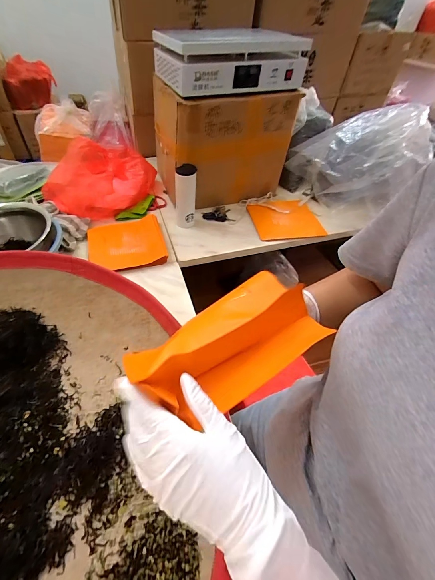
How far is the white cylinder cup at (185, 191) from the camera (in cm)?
95.9
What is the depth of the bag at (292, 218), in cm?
105.9
